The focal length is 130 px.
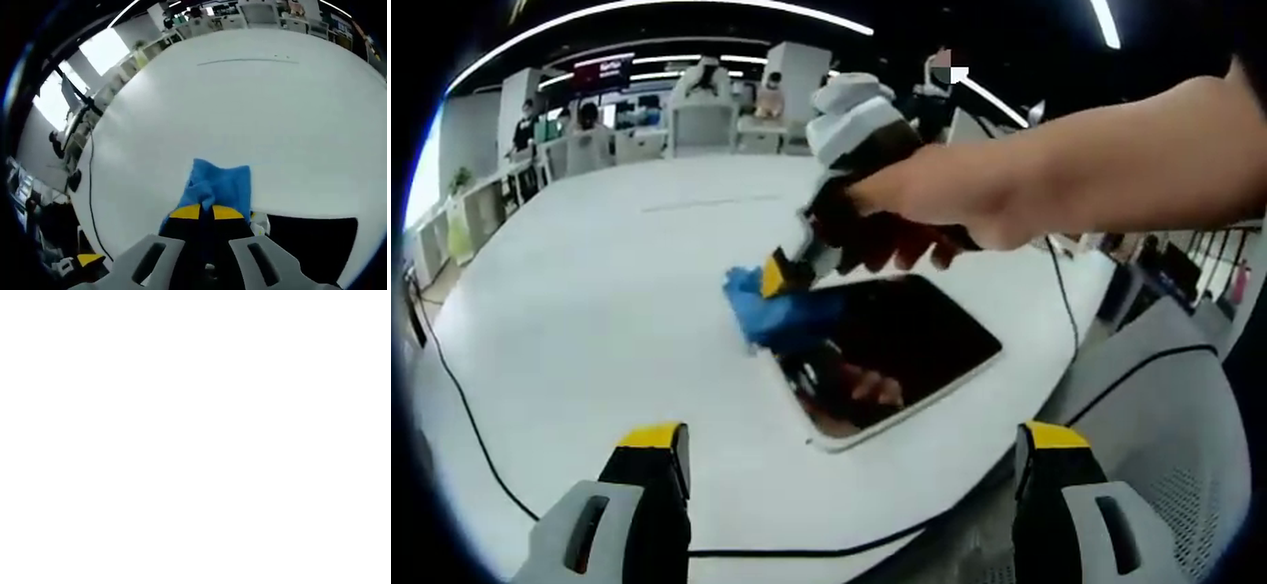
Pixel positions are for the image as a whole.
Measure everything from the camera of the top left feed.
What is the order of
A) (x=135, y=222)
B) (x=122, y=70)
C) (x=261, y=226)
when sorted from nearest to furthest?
(x=261, y=226), (x=135, y=222), (x=122, y=70)

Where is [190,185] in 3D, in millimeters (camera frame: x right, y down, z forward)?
(-9, 36, 119)

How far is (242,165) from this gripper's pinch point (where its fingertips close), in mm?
55

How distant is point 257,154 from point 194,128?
10.3 cm

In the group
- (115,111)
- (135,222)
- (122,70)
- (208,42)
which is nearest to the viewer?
(135,222)

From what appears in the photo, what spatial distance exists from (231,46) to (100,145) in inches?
21.96

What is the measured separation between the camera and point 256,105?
0.178 m

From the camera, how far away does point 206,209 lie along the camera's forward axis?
98 millimetres

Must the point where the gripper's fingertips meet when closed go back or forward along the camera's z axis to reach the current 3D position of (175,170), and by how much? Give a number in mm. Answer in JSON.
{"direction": "forward", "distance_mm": 44}

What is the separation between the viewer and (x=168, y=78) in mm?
341

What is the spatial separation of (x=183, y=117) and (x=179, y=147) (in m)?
0.061

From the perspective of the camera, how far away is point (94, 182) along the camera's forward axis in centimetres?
23.8

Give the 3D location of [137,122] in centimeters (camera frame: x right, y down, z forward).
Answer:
(-14.8, -6.0, 27.3)

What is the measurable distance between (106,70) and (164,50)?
13.449 ft

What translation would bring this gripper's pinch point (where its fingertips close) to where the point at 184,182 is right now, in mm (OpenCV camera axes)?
(-31, -12, 31)

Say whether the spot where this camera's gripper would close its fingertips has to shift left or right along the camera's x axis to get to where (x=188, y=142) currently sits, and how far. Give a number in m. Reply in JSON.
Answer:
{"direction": "left", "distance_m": 0.028}

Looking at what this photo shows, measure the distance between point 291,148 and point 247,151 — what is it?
0.058 metres

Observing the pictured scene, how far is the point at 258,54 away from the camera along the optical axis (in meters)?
0.266

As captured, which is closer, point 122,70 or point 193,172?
point 193,172

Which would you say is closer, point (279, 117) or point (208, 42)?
point (279, 117)

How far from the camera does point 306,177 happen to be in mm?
106

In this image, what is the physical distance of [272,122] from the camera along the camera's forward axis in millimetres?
155

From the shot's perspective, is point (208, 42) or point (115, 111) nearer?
point (115, 111)

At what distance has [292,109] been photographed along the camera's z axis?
152 millimetres

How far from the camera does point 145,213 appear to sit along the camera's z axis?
15.4 cm

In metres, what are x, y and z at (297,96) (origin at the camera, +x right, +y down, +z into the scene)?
(0.167, -0.089, 0.159)
